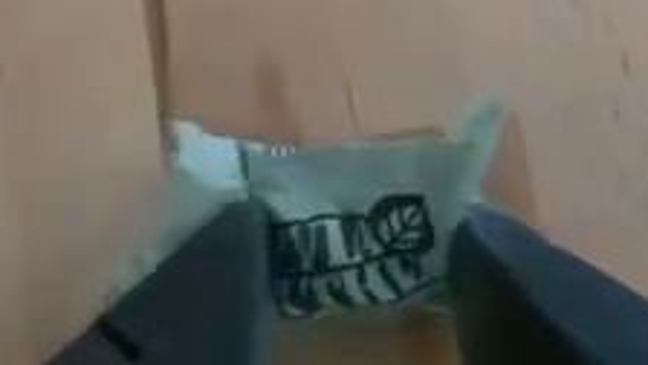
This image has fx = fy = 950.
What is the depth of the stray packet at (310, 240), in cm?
10.7
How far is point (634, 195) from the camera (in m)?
0.11
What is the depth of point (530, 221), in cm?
10.9
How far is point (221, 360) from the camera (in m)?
0.07
